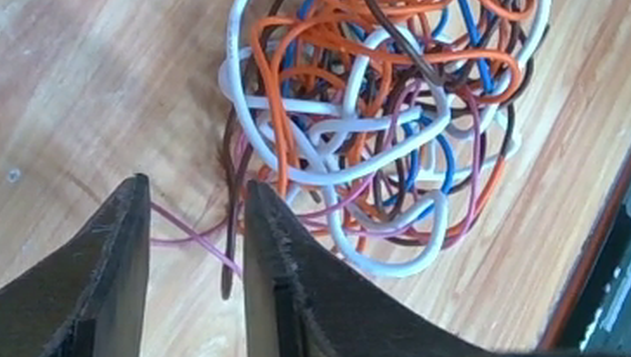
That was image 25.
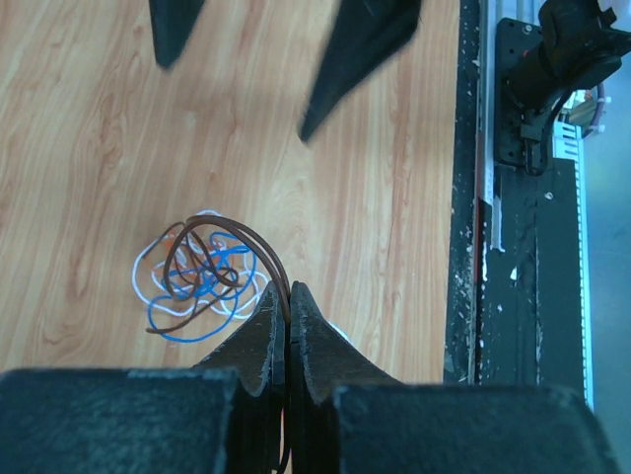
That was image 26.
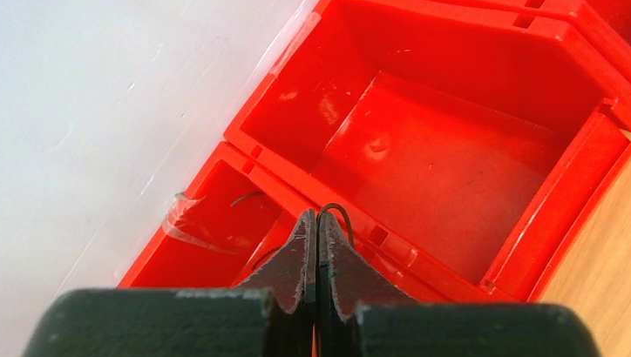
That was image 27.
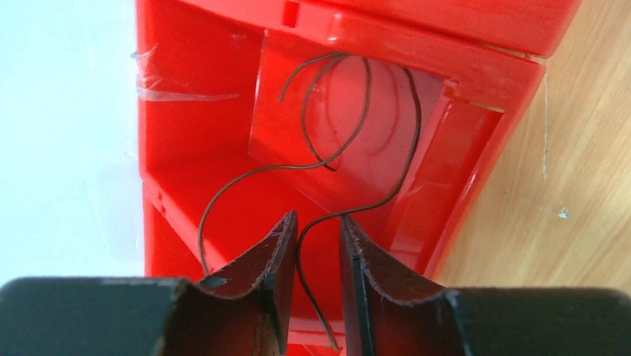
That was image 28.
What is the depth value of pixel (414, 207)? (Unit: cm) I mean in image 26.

47.1 cm

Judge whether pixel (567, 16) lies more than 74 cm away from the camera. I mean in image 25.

no

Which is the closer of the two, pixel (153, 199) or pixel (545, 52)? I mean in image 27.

pixel (545, 52)

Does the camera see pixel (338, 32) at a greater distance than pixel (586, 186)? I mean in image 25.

no

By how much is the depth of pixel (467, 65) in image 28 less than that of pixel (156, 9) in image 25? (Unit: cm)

8.5 cm

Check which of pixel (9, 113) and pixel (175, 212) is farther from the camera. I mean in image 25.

pixel (175, 212)

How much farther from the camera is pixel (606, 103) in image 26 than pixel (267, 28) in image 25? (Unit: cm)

37.4 cm

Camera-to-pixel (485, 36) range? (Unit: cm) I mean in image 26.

55.2 cm

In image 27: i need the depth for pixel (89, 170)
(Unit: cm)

19.3 cm

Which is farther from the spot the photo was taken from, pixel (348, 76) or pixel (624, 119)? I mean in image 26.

pixel (624, 119)

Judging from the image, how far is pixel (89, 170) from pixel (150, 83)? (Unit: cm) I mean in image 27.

5.4 cm

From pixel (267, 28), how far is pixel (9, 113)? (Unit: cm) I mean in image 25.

6.2 cm

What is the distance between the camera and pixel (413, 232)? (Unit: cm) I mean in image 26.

46.3 cm

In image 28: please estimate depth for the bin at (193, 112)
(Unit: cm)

20.4 cm

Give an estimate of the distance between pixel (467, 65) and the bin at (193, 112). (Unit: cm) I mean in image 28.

16.8 cm

